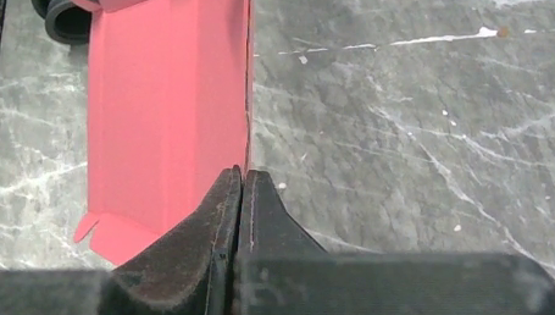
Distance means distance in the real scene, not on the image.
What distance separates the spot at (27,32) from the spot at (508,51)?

about 413 mm

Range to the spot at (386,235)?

about 389 mm

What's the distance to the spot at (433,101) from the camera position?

about 429 mm

